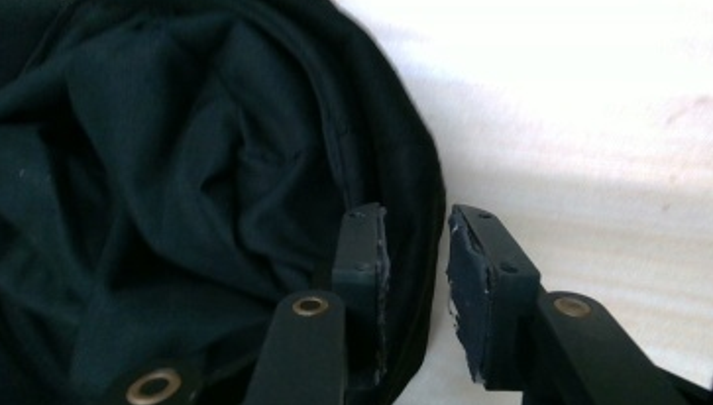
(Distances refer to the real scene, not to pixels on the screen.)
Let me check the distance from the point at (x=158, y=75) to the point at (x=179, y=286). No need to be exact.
77 millimetres
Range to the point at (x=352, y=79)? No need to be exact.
143 millimetres
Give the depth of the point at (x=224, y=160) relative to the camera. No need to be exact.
153 millimetres
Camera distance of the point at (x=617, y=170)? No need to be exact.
165 millimetres
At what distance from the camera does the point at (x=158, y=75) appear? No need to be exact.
157 millimetres
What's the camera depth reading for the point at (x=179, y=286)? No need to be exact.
161 millimetres
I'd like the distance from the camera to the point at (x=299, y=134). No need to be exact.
151 millimetres
